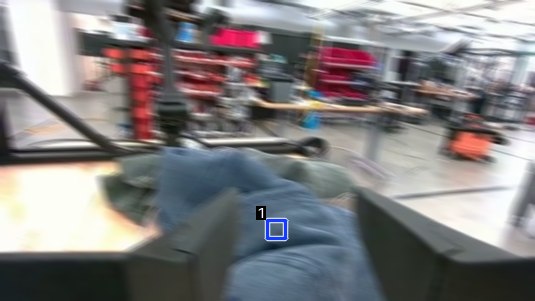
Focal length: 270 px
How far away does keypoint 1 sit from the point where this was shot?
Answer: 23.9 cm.
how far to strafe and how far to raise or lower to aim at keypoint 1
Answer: Left: 0.6 cm / down: 9.2 cm.
